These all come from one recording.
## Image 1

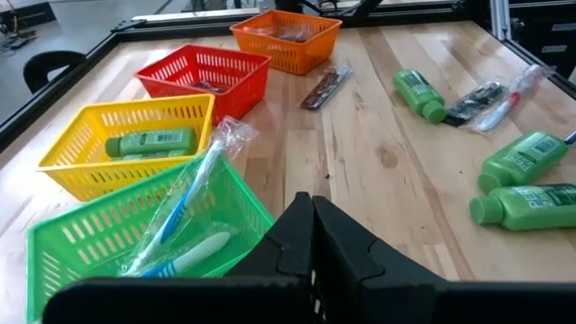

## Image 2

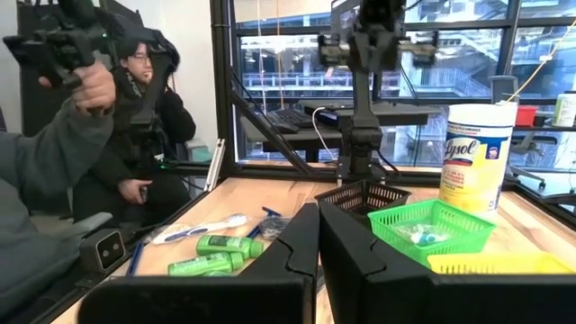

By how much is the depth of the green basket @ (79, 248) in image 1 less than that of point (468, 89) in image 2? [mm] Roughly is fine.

3140 mm

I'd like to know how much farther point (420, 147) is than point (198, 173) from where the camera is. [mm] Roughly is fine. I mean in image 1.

Around 108 mm

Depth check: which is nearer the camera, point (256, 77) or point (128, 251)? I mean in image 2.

Point (128, 251)

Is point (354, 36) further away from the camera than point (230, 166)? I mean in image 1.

Yes

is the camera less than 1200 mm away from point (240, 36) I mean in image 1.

Yes

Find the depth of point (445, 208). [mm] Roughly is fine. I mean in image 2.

Around 506 mm

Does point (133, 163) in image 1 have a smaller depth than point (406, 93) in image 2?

Yes

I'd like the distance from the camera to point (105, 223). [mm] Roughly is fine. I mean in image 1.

Around 273 mm

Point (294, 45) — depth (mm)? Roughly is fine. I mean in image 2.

Around 3457 mm

